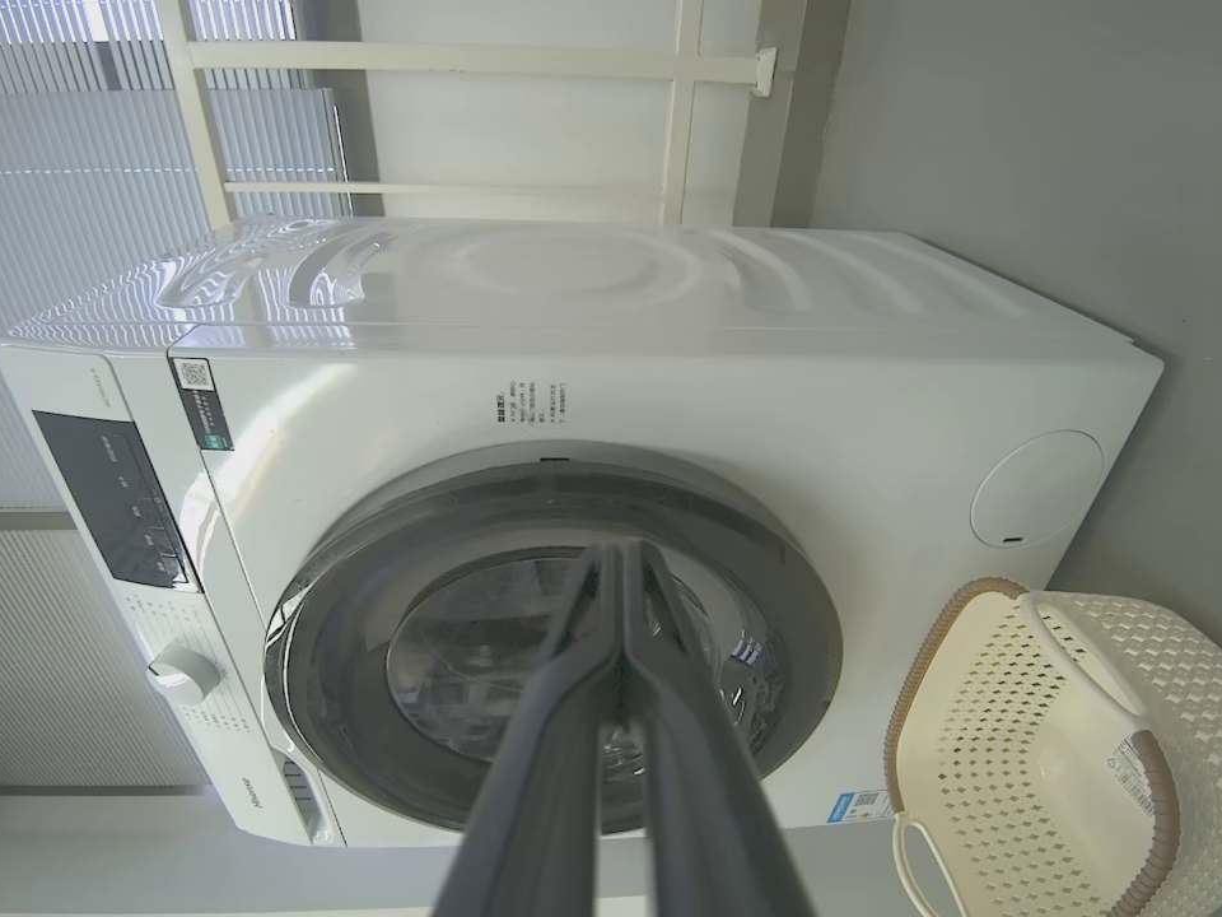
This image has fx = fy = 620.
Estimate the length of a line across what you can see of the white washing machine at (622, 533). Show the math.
Real size: about 74.3 cm
Opposite edges: (87, 533), (1072, 533)
Apparent size = 1072 - 87 = 985 px
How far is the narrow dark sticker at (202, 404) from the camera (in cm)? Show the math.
Real size: about 6.0 cm
Opposite edges: (188, 358), (216, 450)
Apparent size = sqrt((216 - 188)^2 + (450 - 358)^2) = 96 px
Distance = focal length * real size / apparent size = 620 * 6.0 / 96 = 38.8 cm
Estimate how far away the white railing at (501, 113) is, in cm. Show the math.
Real size: about 76.1 cm
Opposite edges: (181, 113), (691, 113)
Apparent size = 691 - 181 = 510 px
Distance = focal length * real size / apparent size = 620 * 76.1 / 510 = 92.5 cm
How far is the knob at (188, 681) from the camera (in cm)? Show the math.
Real size: about 5.0 cm
Opposite edges: (160, 653), (204, 697)
Apparent size = sqrt((204 - 160)^2 + (697 - 653)^2) = 62 px
Distance = focal length * real size / apparent size = 620 * 5.0 / 62 = 50.0 cm
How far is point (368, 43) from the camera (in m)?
0.847
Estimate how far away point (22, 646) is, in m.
1.436
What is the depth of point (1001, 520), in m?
0.470
